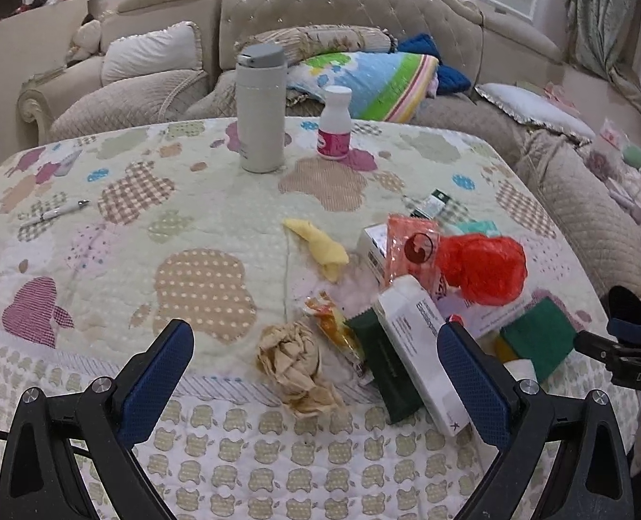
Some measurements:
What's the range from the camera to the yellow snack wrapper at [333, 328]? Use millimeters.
231 mm
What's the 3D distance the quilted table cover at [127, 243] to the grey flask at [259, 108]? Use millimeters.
225 mm
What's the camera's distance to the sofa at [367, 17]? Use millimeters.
1064 mm
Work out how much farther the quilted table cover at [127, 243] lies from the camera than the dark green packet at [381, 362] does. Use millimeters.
81 mm
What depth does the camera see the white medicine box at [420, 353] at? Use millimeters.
188 mm
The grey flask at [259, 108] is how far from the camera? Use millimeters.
318 mm
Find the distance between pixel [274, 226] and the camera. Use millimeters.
323 mm
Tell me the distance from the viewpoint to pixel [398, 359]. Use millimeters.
207 mm
